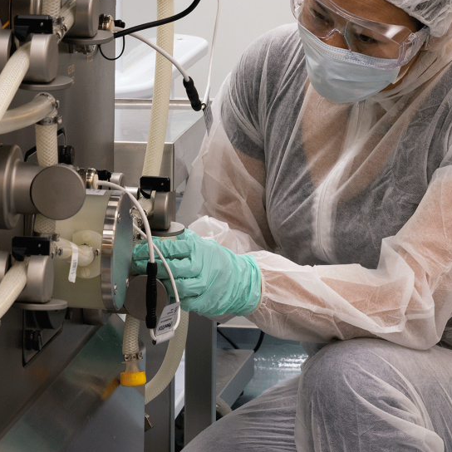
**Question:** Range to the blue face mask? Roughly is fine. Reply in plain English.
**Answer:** Approximately 8 feet.

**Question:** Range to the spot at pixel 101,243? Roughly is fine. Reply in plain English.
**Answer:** Approximately 6 feet.

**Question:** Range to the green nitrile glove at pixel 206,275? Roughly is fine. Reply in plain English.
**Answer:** Approximately 7 feet.

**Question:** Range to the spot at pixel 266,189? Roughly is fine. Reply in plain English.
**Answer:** Approximately 9 feet.

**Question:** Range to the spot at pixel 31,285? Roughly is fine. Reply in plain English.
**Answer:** Approximately 6 feet.

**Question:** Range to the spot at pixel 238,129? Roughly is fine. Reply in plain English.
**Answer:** Approximately 9 feet.

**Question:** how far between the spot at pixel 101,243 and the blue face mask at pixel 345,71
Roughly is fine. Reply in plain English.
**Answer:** They're about 2 feet apart.

